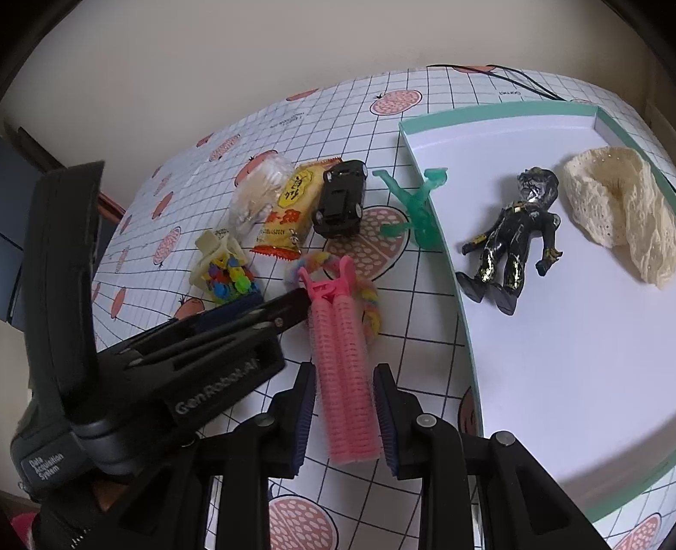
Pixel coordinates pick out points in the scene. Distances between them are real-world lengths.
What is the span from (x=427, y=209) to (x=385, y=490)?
0.167m

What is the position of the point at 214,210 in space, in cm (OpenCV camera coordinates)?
(-16.3, -8.8, 31.8)

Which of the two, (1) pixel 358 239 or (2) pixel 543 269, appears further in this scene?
(1) pixel 358 239

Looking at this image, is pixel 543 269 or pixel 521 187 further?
pixel 521 187

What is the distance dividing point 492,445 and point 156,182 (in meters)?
0.854

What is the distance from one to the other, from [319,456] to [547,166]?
274 millimetres

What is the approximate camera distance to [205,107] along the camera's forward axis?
0.492 meters

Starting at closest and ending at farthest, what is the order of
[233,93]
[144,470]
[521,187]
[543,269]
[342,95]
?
1. [144,470]
2. [543,269]
3. [521,187]
4. [342,95]
5. [233,93]

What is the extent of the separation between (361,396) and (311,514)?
0.322ft

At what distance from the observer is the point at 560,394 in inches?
3.67

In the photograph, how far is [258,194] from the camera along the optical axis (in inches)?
9.43

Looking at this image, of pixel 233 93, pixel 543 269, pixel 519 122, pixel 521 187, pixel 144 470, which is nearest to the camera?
pixel 144 470

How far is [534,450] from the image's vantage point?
0.283 feet

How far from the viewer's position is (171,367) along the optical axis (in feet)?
0.230

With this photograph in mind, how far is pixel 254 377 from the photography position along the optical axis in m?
0.083

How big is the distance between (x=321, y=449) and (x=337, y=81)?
51.9 cm

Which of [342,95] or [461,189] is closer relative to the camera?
[461,189]

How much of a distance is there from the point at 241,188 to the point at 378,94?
0.224 m

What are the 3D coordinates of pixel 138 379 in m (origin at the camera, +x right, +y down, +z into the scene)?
(-0.065, 0.032, 0.063)

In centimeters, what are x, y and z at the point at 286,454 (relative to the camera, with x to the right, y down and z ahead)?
(-1.5, 5.2, 6.3)

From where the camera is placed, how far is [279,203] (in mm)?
216

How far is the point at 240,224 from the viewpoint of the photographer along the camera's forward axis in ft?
0.793

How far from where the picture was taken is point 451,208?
0.172 metres
